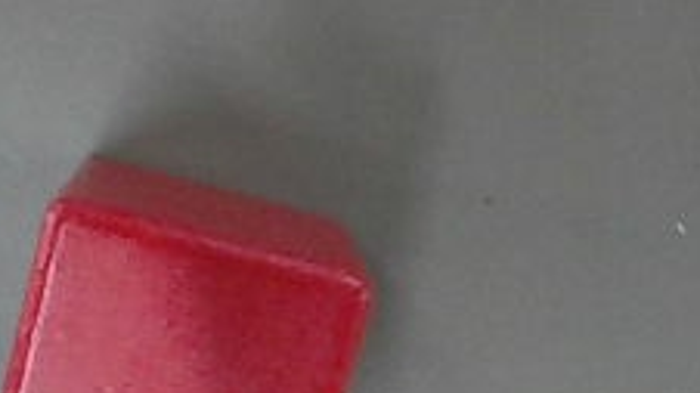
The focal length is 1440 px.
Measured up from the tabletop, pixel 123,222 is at 0.047 m.
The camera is 0.250 m above the tabletop.
